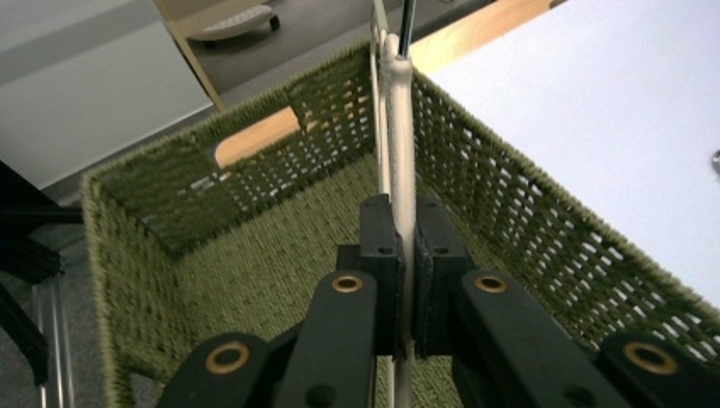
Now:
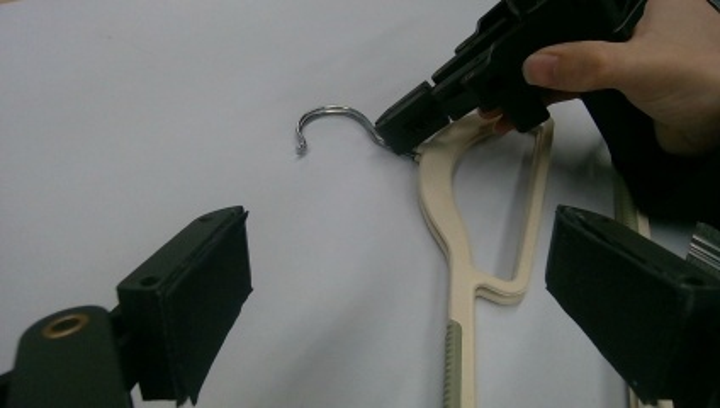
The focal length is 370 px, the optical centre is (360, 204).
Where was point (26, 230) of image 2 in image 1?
hidden
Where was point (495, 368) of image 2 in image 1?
out of view
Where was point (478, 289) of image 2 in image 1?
out of view
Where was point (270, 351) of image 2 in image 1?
out of view
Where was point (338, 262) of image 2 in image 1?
out of view
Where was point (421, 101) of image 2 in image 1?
out of view
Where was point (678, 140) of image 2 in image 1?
out of view
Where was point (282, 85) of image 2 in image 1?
[681, 123]
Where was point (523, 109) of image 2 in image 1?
out of view
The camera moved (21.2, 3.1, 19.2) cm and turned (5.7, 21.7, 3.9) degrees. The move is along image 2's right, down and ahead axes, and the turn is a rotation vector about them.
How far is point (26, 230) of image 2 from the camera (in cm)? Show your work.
Same point in image 1: hidden, so can't triangulate
Estimated depth ≈ 17.0 cm
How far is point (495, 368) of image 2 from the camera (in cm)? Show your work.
Same point in image 1: out of view, so can't triangulate
Estimated depth ≈ 15.2 cm
